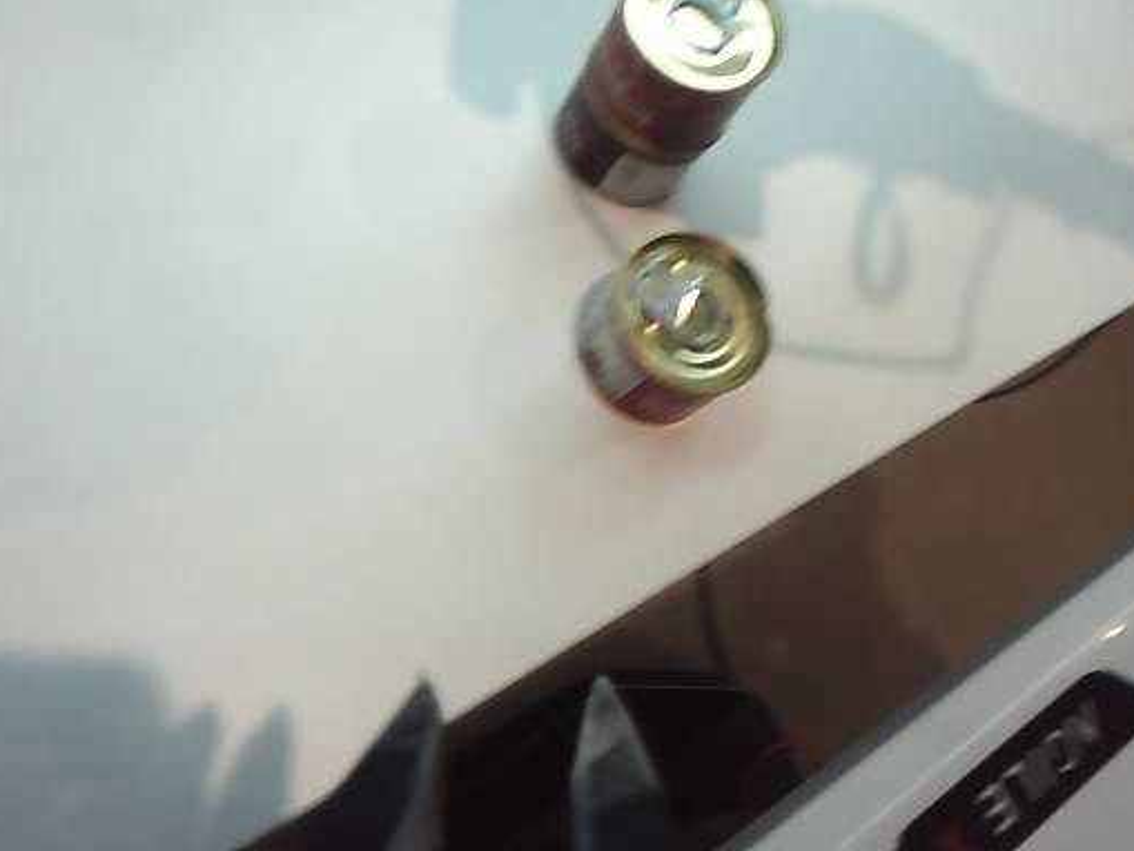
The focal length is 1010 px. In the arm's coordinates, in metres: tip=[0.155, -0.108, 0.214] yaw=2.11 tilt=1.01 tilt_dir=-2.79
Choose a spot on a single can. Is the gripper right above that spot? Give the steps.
Single can: at (678, 326)
Where the gripper would land: (344, 792)
Gap right in the image ≈ 0.078 m
Gap up in the image ≈ 0.130 m
Image right, in the arm's axes = (cos(yaw), sin(yaw)) = (cos(2.11), sin(2.11)) = (-0.513, 0.858)
Image up, in the arm's axes = (-sin(yaw), cos(yaw)) = (-0.858, -0.513)
Move = gap right × image right + gap up × image up = 0.078 × (-0.513, 0.858) + 0.130 × (-0.858, -0.513) = (-0.152, 0.000) m
Target = tip + move = (0.155, -0.108) + (-0.152, 0.000) = (0.003, -0.108) m
Length of the move = √((-0.152)² + 0.000²) = 0.152 m
Lined up (within 0.02 m)? 0.152 ≥ 0.02, so no
